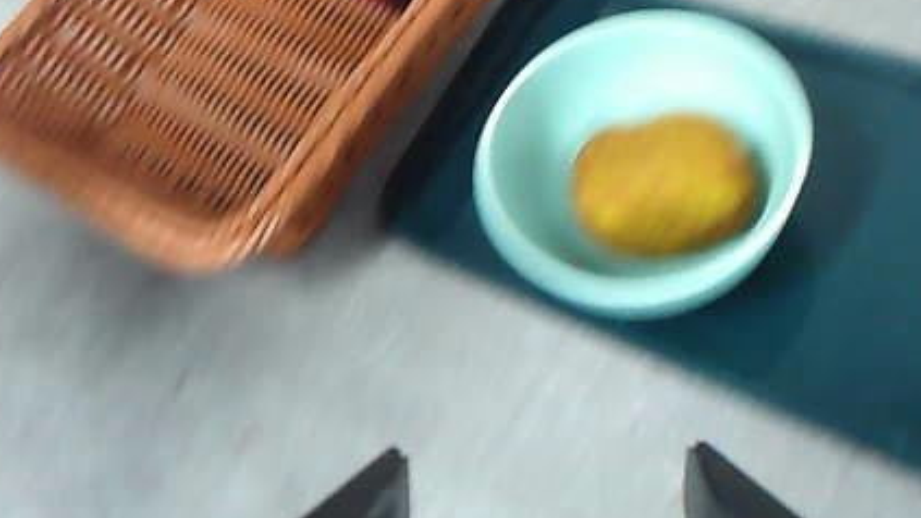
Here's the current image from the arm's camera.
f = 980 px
Q: The basket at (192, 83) vs the bowl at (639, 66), closer to tool tip?
A: bowl
Q: What advance is still needed to bring the fingertips level with the dark teal tray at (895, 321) (metres)? Round it.
A: 0.22
Q: How far laterally do the gripper fingers have to travel to be aligned with the dark teal tray (metres)? Round it.
A: right by 0.13
